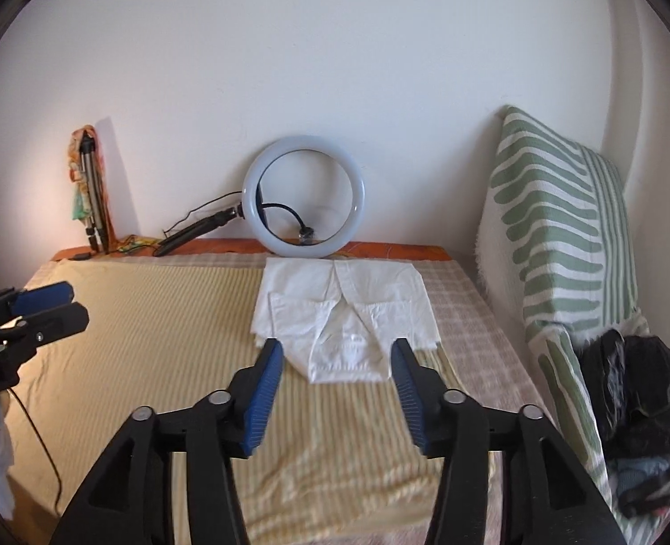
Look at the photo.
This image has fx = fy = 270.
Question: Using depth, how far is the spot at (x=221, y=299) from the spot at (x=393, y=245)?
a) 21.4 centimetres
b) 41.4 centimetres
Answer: b)

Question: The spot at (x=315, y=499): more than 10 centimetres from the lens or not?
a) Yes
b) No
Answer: a)

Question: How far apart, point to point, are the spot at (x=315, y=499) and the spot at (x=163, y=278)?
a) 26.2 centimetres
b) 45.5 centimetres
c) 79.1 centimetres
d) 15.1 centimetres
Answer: b)

